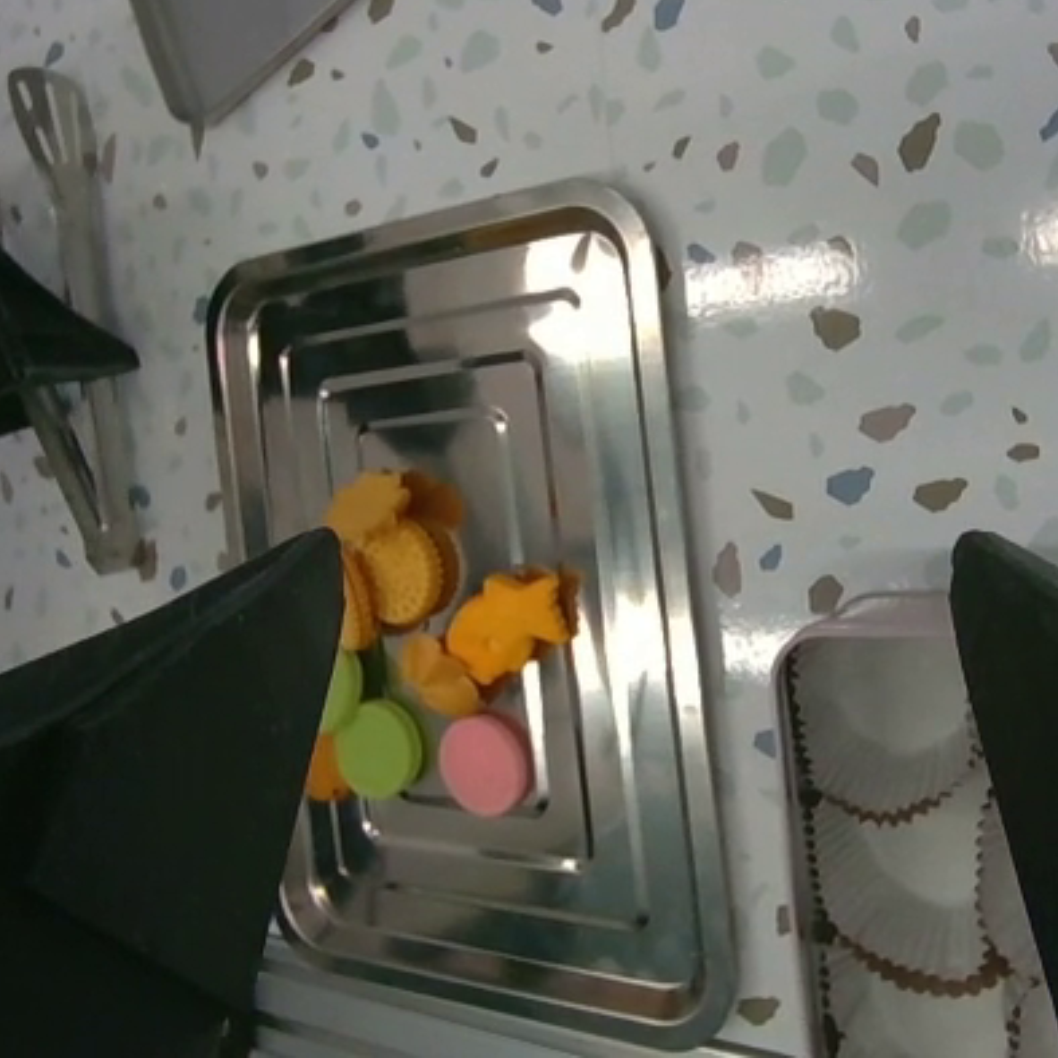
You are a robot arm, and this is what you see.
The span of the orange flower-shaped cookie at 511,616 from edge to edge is 36 mm.
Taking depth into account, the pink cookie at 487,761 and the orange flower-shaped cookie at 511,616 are 71 mm apart.
